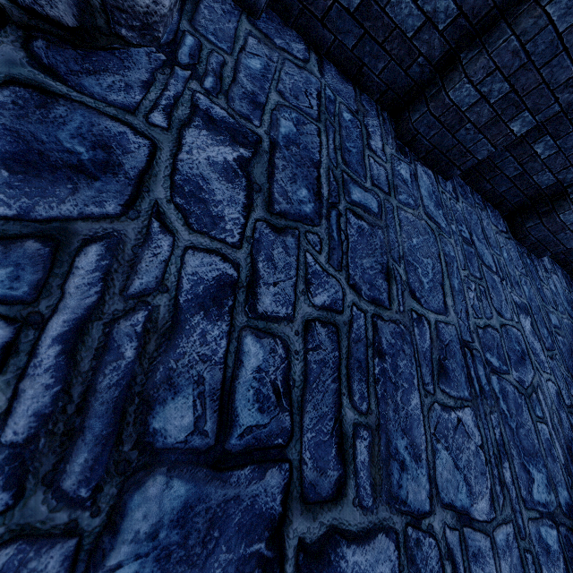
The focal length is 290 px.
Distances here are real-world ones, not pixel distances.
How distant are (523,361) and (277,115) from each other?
325 cm

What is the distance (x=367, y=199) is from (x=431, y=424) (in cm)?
164

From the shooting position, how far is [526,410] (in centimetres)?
253

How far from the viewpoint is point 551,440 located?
2592 mm

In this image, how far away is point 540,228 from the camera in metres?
4.23

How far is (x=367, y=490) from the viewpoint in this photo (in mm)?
1309

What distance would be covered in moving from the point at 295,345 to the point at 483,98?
3063mm

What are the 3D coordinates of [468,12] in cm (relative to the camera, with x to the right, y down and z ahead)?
(157, -237, 247)

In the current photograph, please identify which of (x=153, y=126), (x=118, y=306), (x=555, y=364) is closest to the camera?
(x=118, y=306)

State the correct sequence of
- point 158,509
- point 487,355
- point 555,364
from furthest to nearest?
point 555,364 > point 487,355 > point 158,509

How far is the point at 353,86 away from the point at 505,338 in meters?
2.99

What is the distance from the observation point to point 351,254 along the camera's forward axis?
1.89 metres

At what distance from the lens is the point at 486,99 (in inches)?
107

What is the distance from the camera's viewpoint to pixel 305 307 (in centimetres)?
150

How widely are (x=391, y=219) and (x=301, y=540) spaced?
2164mm

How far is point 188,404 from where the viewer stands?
102 cm

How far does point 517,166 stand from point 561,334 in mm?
2404

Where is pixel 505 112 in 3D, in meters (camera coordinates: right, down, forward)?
(2.15, -1.71, 2.82)

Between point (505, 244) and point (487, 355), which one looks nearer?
point (487, 355)

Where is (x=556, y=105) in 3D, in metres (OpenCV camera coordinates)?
(2.57, -1.73, 2.73)

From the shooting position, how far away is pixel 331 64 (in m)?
2.87

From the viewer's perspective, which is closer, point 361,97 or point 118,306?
point 118,306

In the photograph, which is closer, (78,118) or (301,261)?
(78,118)
